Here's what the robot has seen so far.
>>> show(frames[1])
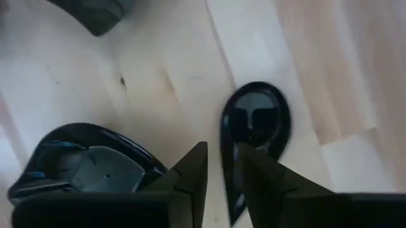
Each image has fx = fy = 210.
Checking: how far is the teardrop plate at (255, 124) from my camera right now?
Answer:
5.9 inches
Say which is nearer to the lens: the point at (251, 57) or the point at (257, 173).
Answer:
the point at (257, 173)
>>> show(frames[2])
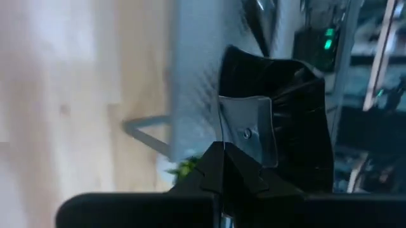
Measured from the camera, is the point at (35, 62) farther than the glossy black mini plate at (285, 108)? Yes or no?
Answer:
yes
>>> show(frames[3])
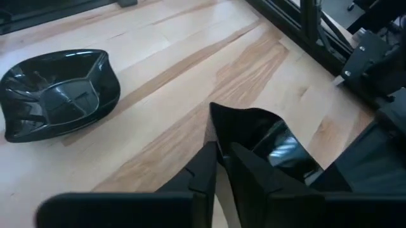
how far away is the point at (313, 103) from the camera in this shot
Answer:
12.5 inches
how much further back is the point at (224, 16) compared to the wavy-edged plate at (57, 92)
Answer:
6.6 inches
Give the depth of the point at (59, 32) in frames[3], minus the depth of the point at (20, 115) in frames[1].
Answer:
3.2 inches
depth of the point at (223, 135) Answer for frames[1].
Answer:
6.0 inches
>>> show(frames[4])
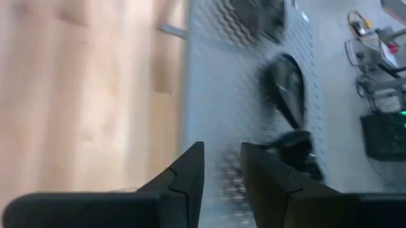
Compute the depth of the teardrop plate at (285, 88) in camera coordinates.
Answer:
9.3 inches
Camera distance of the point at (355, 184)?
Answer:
86.0 inches
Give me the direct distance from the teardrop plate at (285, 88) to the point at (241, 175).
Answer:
4.3 inches
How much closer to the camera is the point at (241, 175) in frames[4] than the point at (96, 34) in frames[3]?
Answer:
1.7 inches
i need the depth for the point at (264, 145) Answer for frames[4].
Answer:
9.0 inches
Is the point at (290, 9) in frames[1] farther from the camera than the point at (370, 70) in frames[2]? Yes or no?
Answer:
no
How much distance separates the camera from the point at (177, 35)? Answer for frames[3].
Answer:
11.8 inches
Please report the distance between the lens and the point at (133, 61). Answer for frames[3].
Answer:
10.0 inches
